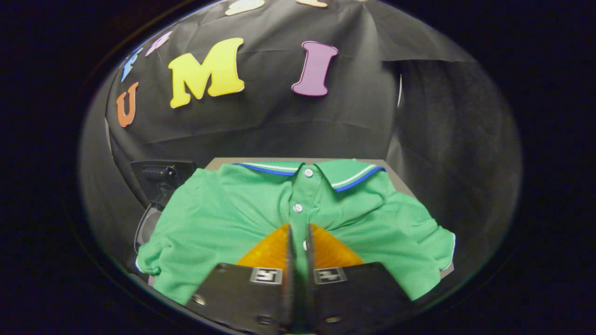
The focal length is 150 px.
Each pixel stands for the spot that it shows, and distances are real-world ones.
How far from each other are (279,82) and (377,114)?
423mm

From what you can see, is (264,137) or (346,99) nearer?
(346,99)

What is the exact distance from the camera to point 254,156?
2.122 ft

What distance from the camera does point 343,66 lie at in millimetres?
429

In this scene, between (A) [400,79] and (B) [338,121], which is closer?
(A) [400,79]

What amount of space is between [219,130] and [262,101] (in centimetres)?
23.8

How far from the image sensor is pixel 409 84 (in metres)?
0.317

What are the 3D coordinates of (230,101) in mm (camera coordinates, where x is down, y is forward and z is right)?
(-308, 484, -285)

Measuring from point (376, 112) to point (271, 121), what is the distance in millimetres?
440

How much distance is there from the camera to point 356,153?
0.660 metres

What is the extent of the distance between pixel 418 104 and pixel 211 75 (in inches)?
29.85

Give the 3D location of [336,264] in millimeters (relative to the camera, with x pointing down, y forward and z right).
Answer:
(71, 76, 22)

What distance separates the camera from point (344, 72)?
446 mm

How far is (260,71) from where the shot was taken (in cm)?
42.7

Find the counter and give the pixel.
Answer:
(223,161)

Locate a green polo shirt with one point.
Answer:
(242,218)

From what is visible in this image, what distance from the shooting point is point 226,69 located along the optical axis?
38.8 cm

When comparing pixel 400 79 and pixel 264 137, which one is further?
pixel 264 137

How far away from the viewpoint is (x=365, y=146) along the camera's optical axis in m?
0.635
